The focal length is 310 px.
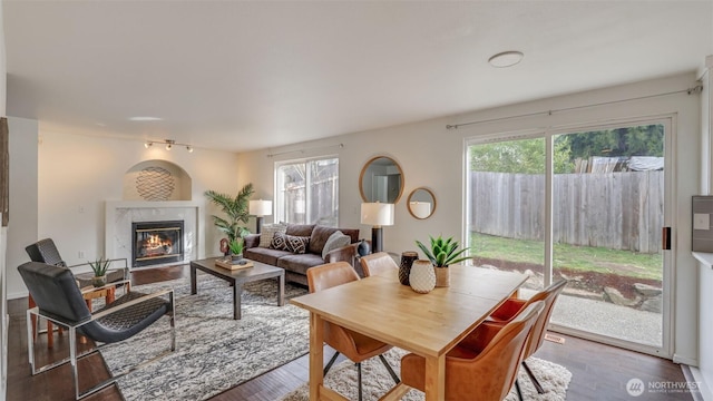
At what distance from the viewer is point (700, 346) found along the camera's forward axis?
95.8 inches

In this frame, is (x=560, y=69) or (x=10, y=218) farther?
(x=10, y=218)

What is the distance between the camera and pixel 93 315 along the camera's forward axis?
2158 mm

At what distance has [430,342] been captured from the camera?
1312 millimetres

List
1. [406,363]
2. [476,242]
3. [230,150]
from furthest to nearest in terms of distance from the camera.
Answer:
[230,150], [476,242], [406,363]

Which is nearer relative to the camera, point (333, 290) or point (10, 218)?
point (333, 290)

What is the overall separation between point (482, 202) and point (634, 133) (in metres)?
1.53

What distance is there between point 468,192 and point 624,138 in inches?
61.3

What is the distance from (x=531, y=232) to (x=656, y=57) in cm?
182

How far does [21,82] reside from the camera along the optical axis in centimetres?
284

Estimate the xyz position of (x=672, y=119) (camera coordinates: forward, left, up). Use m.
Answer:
(2.63, -2.68, 0.69)

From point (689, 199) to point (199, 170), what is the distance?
7415mm

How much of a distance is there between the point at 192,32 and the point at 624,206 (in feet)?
12.6

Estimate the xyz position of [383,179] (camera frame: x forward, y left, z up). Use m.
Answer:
(4.78, -0.42, 0.32)

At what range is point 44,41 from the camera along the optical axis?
2.10 meters

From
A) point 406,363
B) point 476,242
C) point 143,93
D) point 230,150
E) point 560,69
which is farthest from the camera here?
point 230,150

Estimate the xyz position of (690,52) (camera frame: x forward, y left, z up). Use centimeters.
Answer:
(221, -239, 106)

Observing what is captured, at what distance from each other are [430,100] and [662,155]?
82.6 inches

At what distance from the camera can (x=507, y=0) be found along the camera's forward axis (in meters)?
1.64

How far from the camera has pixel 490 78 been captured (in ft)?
8.87

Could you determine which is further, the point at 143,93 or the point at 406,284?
the point at 143,93

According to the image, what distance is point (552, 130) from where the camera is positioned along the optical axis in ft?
10.6

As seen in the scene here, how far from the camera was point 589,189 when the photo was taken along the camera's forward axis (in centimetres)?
306
